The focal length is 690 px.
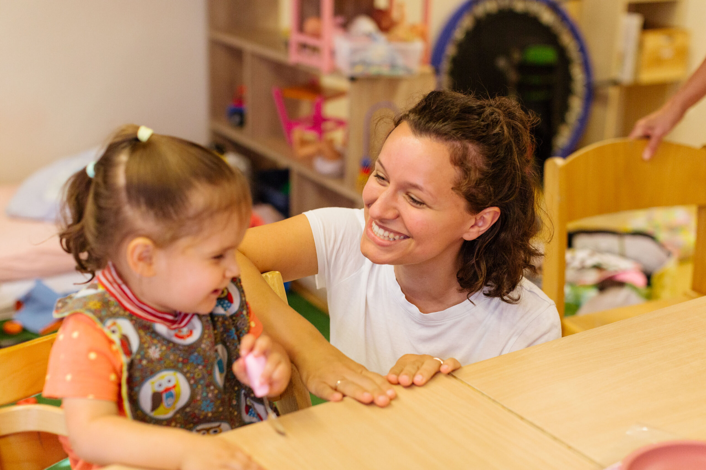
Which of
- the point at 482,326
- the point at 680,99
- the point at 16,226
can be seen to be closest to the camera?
the point at 482,326

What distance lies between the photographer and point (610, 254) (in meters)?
2.68

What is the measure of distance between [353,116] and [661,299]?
117cm

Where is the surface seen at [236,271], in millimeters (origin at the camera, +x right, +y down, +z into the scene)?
(-134, 42, 786)

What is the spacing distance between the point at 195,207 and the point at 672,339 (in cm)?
72

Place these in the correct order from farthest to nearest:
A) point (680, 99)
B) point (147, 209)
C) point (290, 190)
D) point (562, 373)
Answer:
1. point (290, 190)
2. point (680, 99)
3. point (562, 373)
4. point (147, 209)

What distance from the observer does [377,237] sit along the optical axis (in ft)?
3.68

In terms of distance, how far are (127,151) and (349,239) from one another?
0.59m

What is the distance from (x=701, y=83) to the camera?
1678 millimetres

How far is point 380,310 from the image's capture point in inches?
48.9

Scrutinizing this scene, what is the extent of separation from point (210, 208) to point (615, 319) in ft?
3.86

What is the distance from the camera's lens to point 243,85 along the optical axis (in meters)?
3.34

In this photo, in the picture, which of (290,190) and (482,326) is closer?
(482,326)

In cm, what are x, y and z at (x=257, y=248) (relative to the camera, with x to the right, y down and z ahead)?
(-17, 2, 119)

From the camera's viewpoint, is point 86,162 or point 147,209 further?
point 86,162

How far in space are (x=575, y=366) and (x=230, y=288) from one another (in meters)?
0.47

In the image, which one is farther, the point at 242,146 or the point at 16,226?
the point at 242,146

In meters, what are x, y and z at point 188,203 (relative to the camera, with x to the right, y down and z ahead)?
(-0.18, -0.03, 0.74)

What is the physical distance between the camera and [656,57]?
132 inches

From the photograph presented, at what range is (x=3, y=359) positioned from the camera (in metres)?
0.85

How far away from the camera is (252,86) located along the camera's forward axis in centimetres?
301

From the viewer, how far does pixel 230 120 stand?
327 cm

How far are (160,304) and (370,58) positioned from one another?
166 cm
